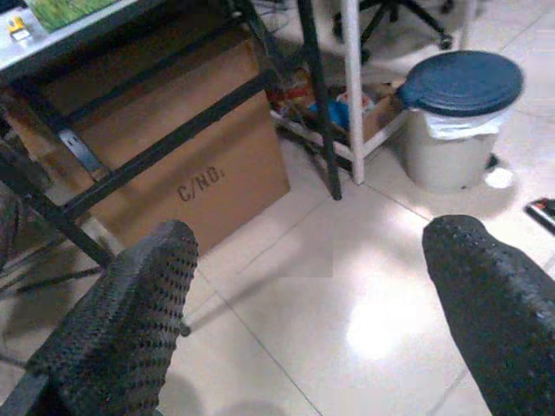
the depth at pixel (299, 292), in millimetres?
It's about 919mm away.
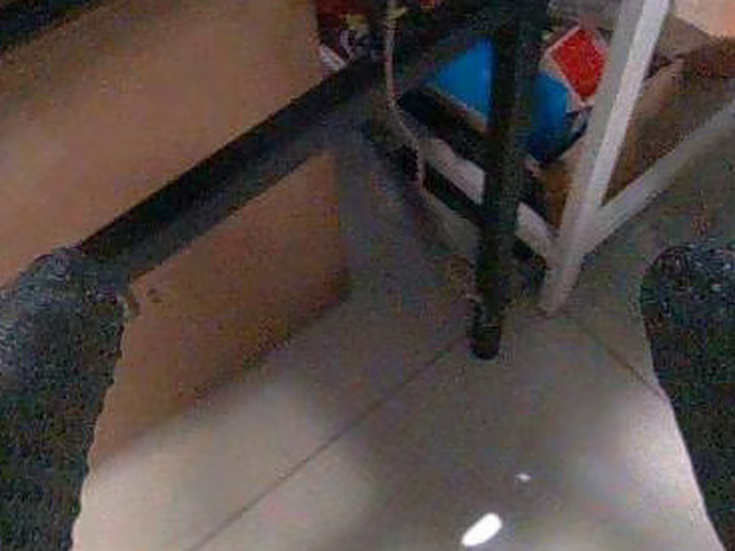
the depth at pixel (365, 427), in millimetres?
It's about 860mm away.
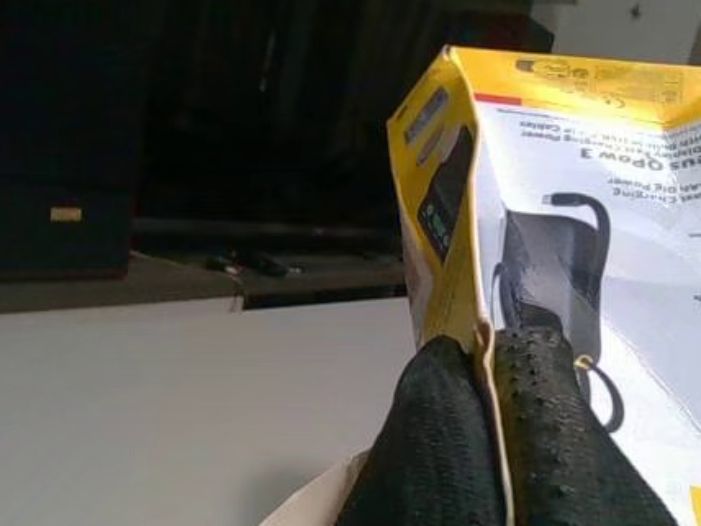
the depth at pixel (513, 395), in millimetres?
It's about 73mm away.
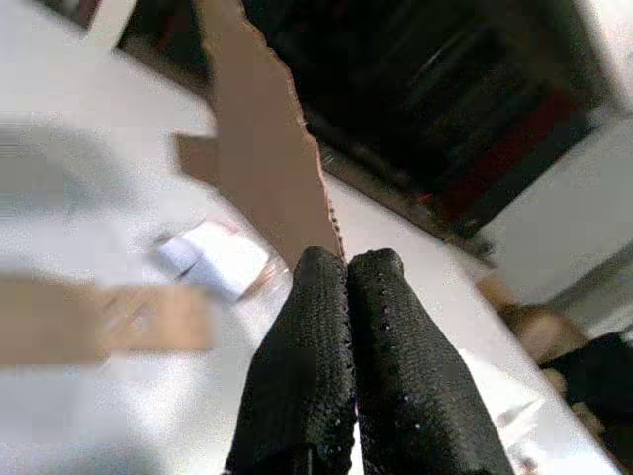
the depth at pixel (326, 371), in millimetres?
It's about 59mm away.
